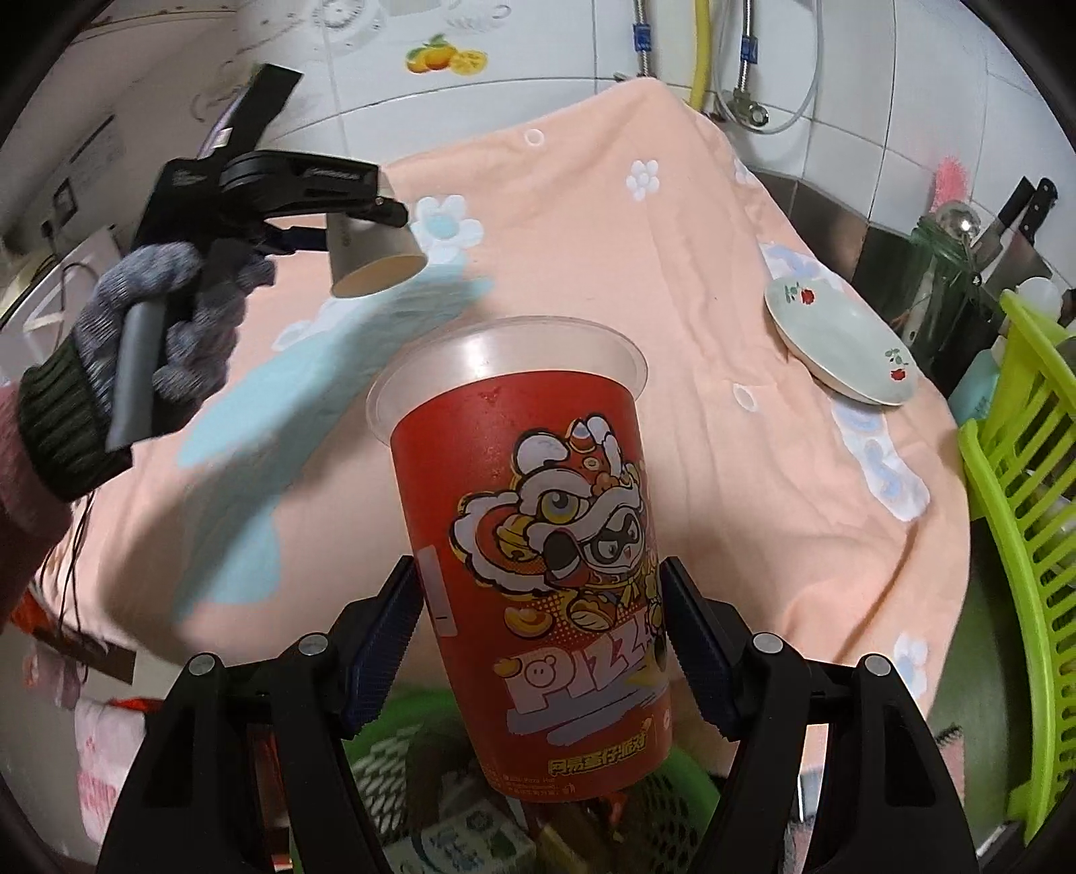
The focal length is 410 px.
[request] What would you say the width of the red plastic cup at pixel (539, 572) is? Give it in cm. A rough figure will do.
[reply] 6 cm
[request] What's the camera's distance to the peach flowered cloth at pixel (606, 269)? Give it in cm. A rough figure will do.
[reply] 38 cm
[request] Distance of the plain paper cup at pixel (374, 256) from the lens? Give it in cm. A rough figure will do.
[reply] 22 cm
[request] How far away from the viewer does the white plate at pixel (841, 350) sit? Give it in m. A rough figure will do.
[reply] 0.33 m
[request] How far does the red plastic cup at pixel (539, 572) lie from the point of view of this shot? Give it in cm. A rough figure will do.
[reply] 9 cm
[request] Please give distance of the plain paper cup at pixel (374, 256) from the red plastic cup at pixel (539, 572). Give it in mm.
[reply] 228 mm
